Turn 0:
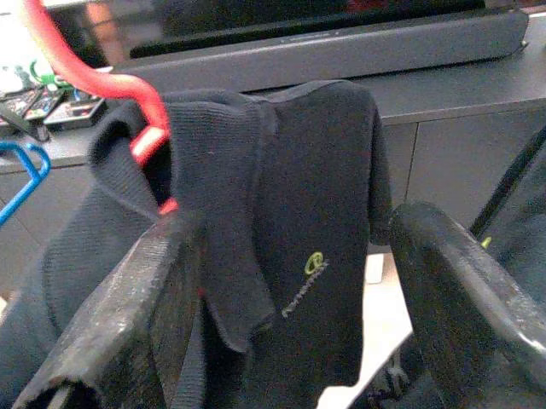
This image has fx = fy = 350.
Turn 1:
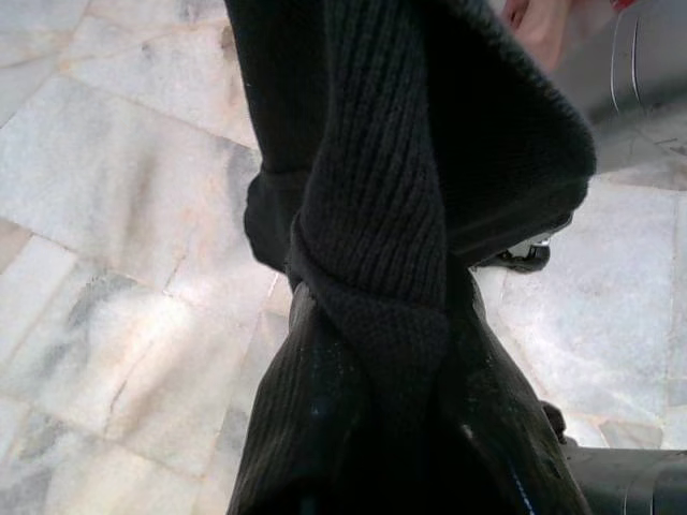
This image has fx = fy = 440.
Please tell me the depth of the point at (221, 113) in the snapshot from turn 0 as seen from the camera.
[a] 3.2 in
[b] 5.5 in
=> b
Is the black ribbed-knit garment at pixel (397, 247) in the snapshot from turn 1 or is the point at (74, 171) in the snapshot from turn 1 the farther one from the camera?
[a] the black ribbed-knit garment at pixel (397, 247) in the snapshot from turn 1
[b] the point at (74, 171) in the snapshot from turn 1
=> b
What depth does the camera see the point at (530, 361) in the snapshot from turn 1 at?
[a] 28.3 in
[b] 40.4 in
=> a
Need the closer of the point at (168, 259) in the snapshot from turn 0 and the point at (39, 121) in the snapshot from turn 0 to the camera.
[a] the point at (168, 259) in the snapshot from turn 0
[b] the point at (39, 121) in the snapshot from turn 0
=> a
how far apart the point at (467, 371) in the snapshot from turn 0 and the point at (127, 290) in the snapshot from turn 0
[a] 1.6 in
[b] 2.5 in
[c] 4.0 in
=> b
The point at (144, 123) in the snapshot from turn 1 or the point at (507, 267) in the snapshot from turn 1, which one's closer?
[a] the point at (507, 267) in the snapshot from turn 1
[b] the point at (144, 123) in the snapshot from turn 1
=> a
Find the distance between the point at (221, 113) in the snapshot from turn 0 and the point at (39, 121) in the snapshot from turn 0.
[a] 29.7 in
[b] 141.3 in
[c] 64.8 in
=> a
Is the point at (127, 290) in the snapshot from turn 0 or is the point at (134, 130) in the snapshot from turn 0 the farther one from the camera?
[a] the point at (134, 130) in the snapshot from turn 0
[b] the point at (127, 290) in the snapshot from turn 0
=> a
